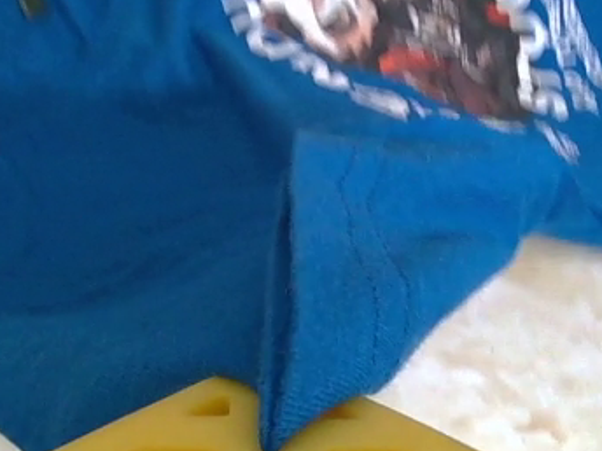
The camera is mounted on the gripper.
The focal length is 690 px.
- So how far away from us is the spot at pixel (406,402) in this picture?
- 33.8 centimetres
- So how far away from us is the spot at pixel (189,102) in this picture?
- 34.9 centimetres
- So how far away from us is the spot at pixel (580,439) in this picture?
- 35.5 centimetres
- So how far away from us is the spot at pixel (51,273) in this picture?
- 30.0 centimetres
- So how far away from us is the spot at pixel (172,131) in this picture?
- 34.2 centimetres
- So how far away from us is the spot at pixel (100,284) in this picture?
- 29.9 centimetres
